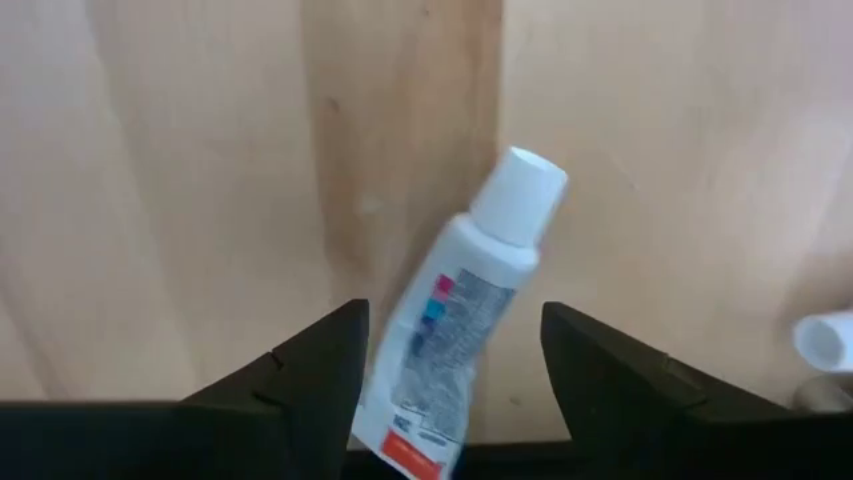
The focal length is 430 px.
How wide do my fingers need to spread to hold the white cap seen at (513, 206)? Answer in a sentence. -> In reality, the white cap seen at (513, 206) is 1.7 centimeters wide.
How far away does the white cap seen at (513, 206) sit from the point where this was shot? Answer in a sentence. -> Measured from the camera, the white cap seen at (513, 206) is 9.3 centimeters away.
